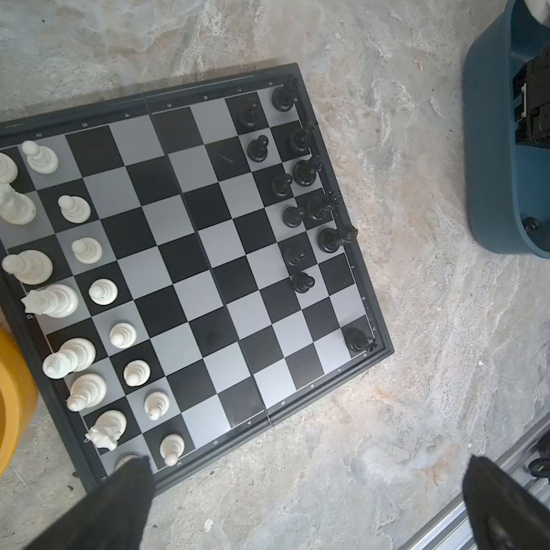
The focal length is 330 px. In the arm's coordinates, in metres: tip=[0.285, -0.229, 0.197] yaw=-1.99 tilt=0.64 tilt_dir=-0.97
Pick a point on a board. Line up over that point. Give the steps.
Board: at (240, 343)
Where the gripper would land: (223, 372)
Gap right in the picture ≈ 0.012 m
Gap up in the picture ≈ 0.020 m
Picture right, in the arm's axes = (cos(yaw), sin(yaw)) = (cos(-1.99), sin(-1.99)) = (-0.407, -0.913)
Picture up, in the arm's axes = (-sin(yaw), cos(yaw)) = (0.913, -0.407)
Move = gap right × picture right + gap up × picture up = 0.012 × (-0.407, -0.913) + 0.020 × (0.913, -0.407) = (0.013, -0.019) m
Goal = tip + move = (0.285, -0.229) + (0.013, -0.019) = (0.298, -0.248) m
Distance to move = √(0.013² + (-0.019)²) = 0.023 m
Lined up already (within 0.02 m)? 0.023 ≥ 0.02, so no
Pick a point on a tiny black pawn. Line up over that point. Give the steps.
Tiny black pawn: at (303, 281)
Where the gripper would land: (223, 372)
Gap right in the picture ≈ 0.060 m
Gap up in the picture ≈ 0.064 m
Picture right, in the arm's axes = (cos(yaw), sin(yaw)) = (cos(-1.99), sin(-1.99)) = (-0.407, -0.913)
Picture up, in the arm's axes = (-sin(yaw), cos(yaw)) = (0.913, -0.407)
Move = gap right × picture right + gap up × picture up = 0.060 × (-0.407, -0.913) + 0.064 × (0.913, -0.407) = (0.034, -0.081) m
Goal = tip + move = (0.285, -0.229) + (0.034, -0.081) = (0.319, -0.310) m
Distance to move = √(0.034² + (-0.081)²) = 0.088 m
Lined up already (within 0.02 m)? 0.088 ≥ 0.02, so no
